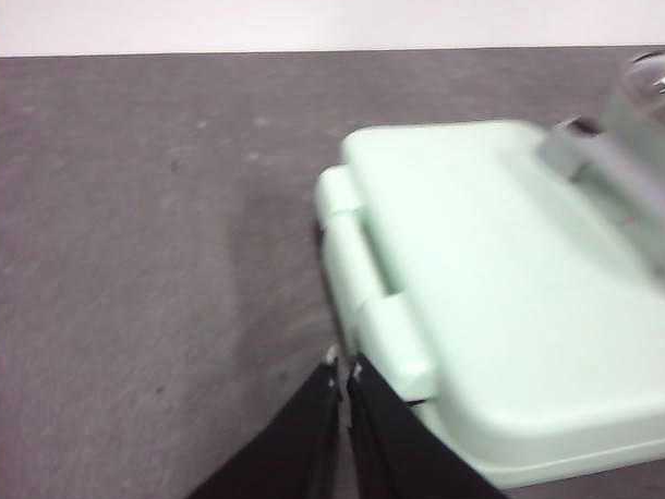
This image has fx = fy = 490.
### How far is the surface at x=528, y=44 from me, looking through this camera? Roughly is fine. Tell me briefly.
31 in from the camera.

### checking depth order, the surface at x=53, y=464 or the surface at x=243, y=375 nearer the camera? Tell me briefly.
The closer one is the surface at x=53, y=464.

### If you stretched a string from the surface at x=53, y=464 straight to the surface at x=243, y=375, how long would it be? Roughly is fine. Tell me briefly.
Somewhere around 4 in.

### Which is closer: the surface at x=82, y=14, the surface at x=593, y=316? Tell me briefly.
I'd say the surface at x=593, y=316.

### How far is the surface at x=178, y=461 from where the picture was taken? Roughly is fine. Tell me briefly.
That's 11 in.

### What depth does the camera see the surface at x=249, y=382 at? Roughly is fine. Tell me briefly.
Roughly 12 in.

